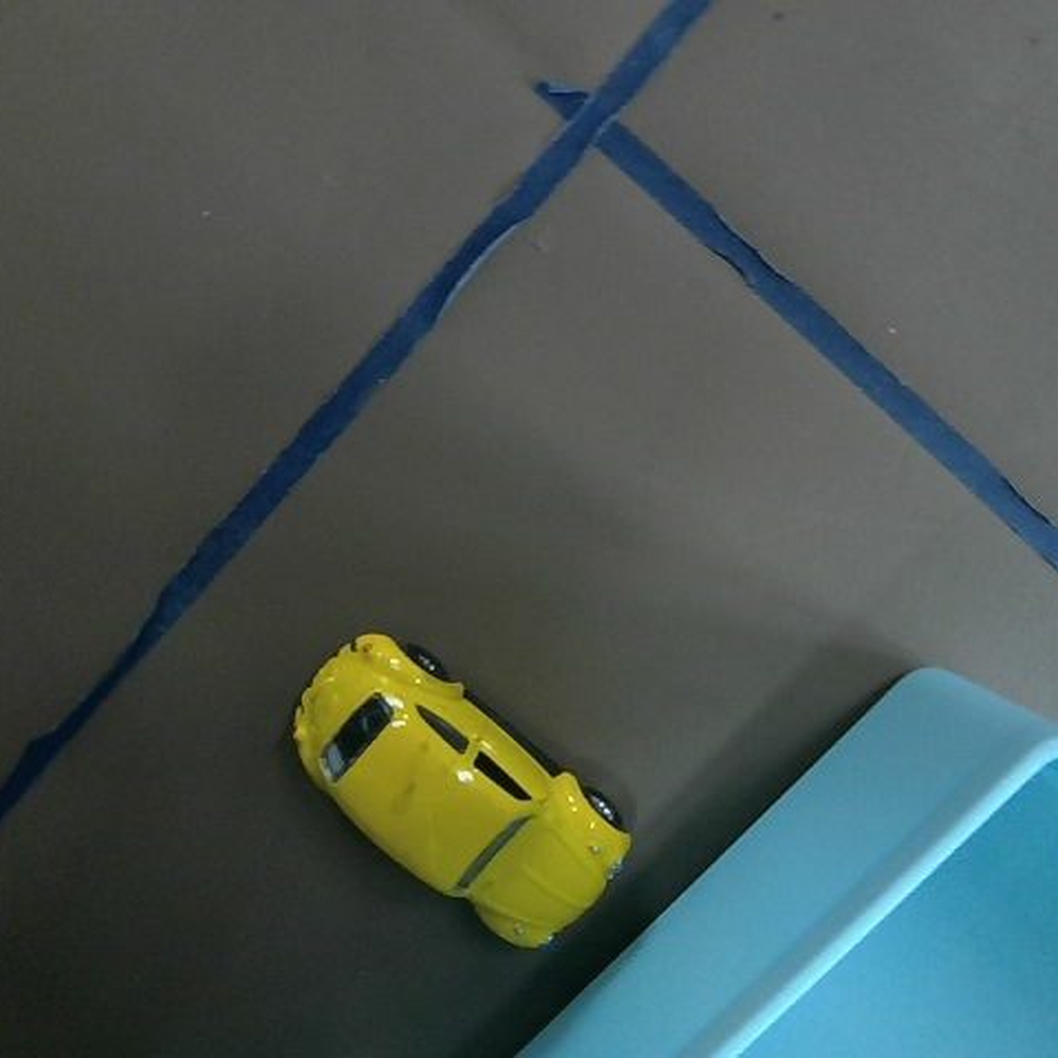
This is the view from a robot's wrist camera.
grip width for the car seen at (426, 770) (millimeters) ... 48
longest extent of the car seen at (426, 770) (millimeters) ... 104
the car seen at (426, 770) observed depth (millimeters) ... 274
